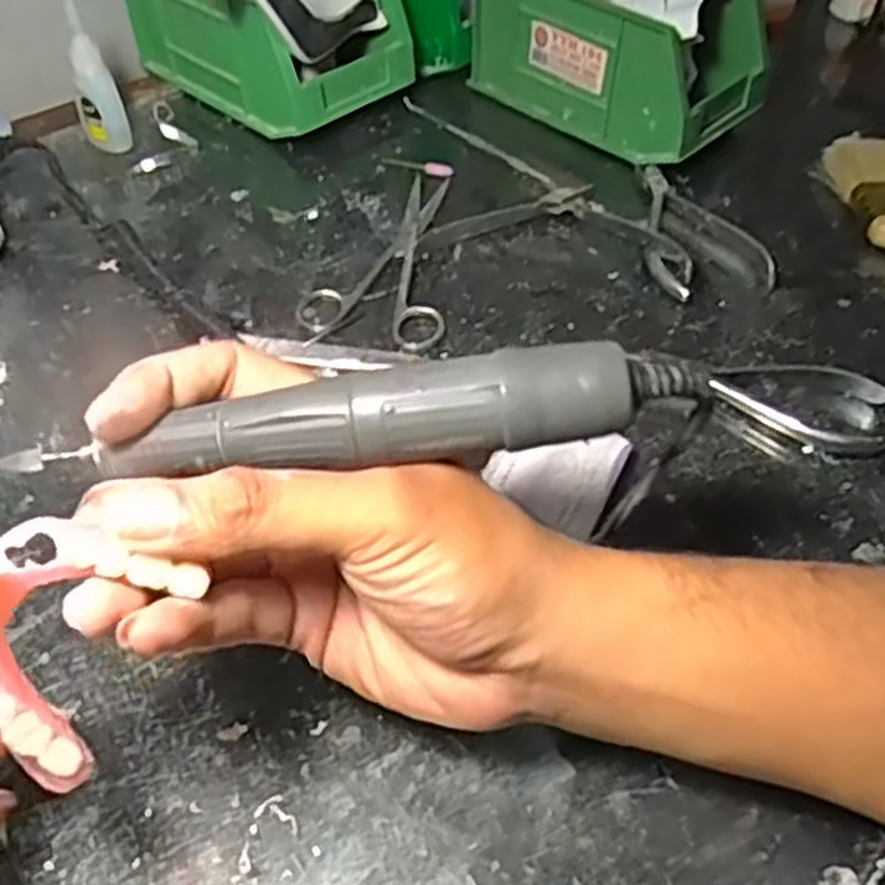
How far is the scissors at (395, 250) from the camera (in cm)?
46.6
